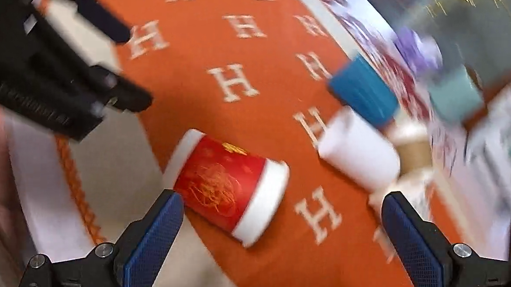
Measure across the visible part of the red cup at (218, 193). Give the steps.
Actual span ≈ 6.0 cm
Edge pixels: (206, 220), (241, 148)
Span in the image = √((241 - 206)² + (220 - 148)²) = 80 px
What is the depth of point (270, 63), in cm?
34.6
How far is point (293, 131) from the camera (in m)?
0.31
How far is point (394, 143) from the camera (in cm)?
34.1
